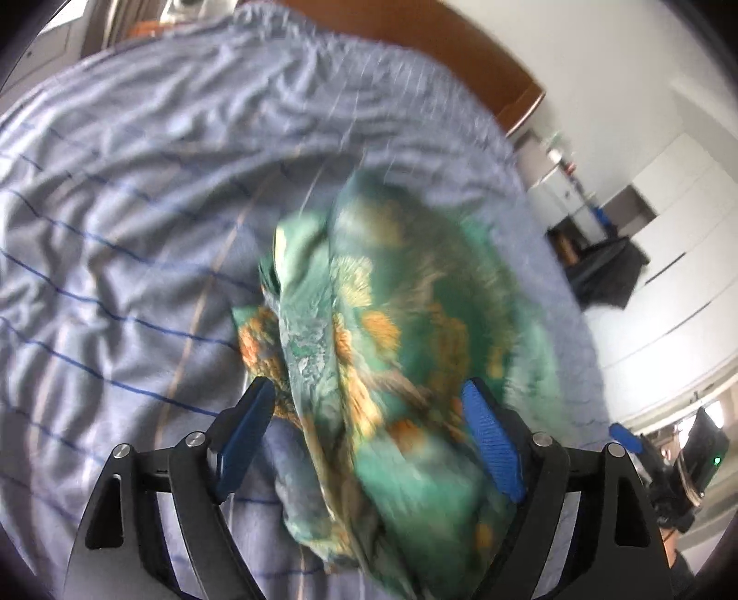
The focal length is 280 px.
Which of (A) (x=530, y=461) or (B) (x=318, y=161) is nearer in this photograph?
(A) (x=530, y=461)

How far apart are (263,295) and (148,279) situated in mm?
97

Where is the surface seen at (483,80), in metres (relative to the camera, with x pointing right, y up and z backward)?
(0.682, 1.315, -1.168)

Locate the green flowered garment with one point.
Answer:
[397,351]

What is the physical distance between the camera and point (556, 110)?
4.267ft

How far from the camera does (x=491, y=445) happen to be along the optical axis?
77 mm

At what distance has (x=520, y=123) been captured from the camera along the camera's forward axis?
1.355m

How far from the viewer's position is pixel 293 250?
7.24 inches

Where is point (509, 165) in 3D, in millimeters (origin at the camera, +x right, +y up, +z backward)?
(684, 668, -1113)

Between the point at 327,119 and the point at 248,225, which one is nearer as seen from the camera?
the point at 248,225

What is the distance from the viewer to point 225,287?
0.204 m

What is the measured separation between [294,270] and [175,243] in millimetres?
116

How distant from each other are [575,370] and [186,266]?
2.335 ft

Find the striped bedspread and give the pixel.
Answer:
[116, 240]

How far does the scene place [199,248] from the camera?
20.3 cm

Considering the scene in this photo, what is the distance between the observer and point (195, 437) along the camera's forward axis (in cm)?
6.4

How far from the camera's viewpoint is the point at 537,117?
139.4cm

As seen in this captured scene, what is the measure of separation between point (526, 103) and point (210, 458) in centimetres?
205.8

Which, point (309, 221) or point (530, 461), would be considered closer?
point (530, 461)
